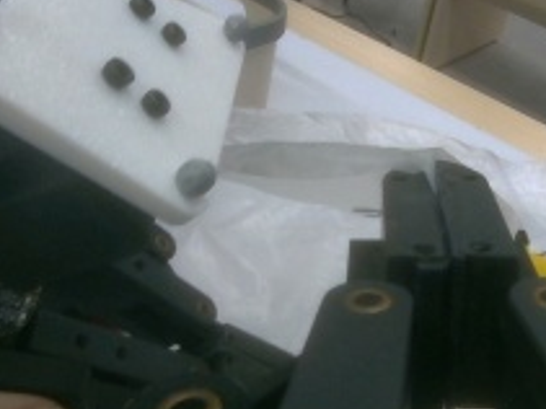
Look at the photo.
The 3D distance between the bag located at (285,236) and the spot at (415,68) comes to 0.294 m.
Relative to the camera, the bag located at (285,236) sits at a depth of 0.341 m.
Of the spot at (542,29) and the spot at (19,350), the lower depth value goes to the spot at (19,350).
